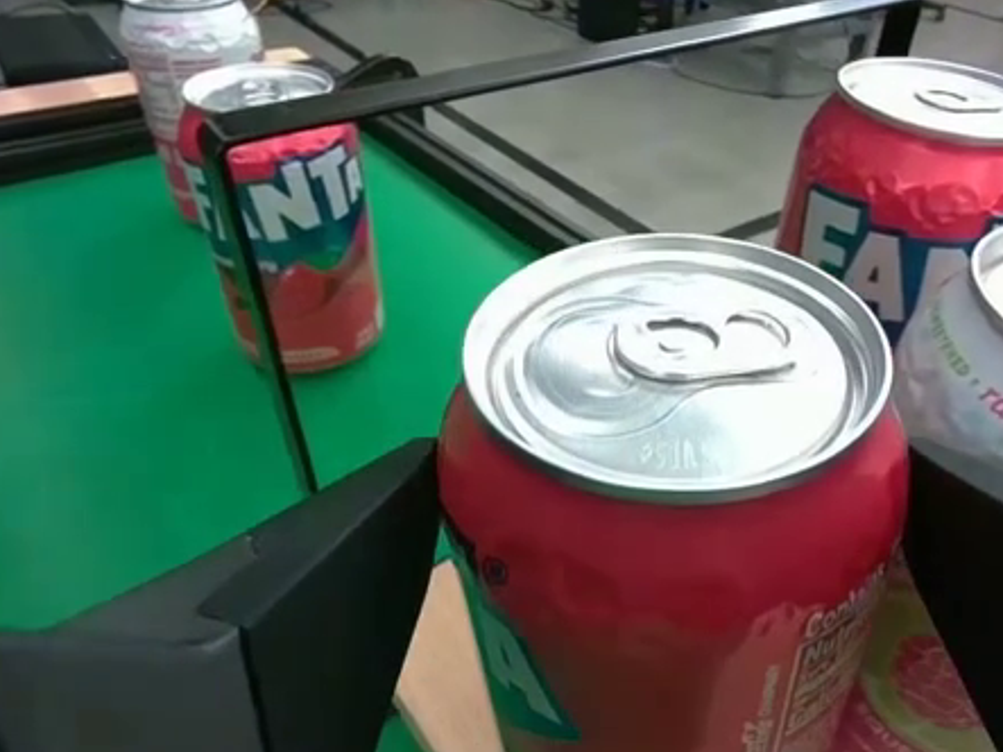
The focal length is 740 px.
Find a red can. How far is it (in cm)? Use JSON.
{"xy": [673, 513], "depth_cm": 7.9}
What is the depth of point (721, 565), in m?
0.079
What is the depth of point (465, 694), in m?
0.179
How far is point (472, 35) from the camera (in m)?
3.105
